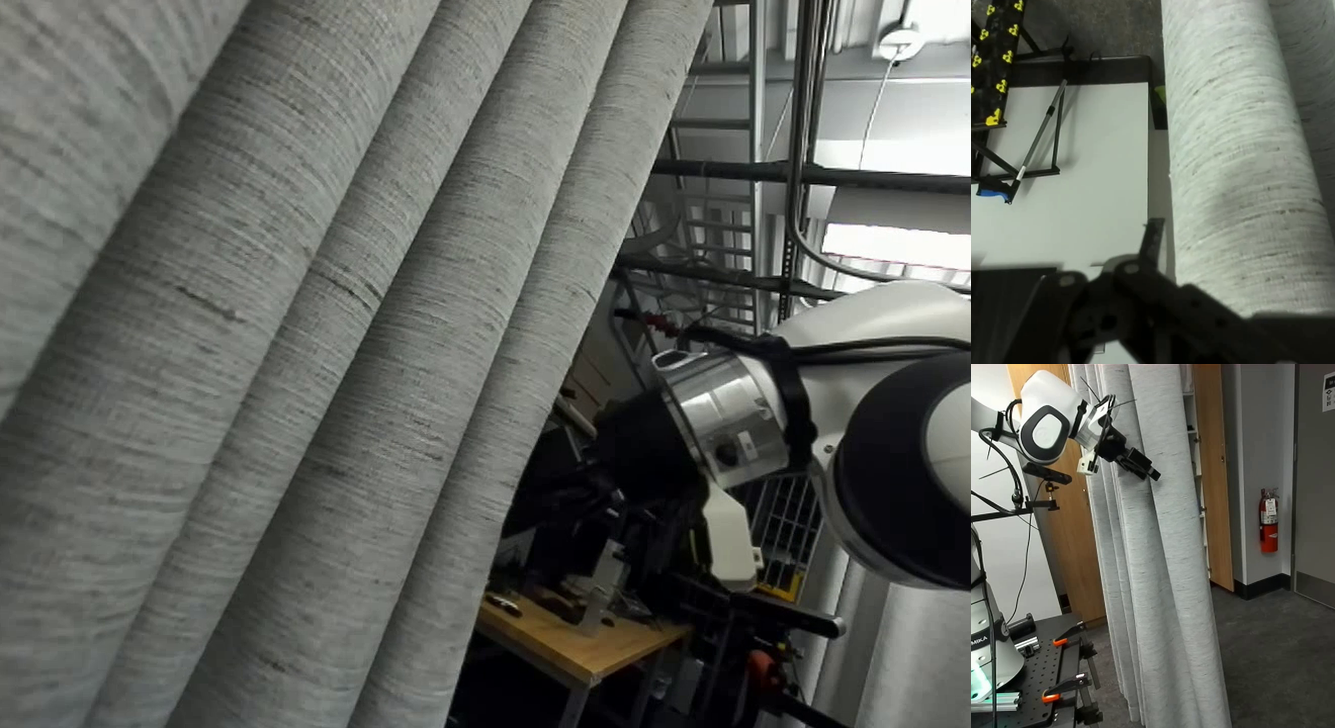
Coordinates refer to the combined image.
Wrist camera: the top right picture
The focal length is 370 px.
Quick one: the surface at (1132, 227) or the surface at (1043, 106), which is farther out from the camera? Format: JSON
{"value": "surface at (1043, 106)"}

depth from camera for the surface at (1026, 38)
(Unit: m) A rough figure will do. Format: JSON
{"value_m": 1.9}

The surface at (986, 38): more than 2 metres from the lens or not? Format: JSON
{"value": false}

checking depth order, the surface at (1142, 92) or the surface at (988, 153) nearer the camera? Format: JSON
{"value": "surface at (988, 153)"}

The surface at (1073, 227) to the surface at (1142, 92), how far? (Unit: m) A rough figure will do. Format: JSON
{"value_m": 0.8}

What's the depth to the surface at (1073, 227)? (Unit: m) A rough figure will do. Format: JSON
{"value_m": 1.6}

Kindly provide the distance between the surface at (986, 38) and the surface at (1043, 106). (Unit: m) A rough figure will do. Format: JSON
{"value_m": 0.4}

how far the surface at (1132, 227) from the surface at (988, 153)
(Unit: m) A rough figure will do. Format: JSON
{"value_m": 0.6}

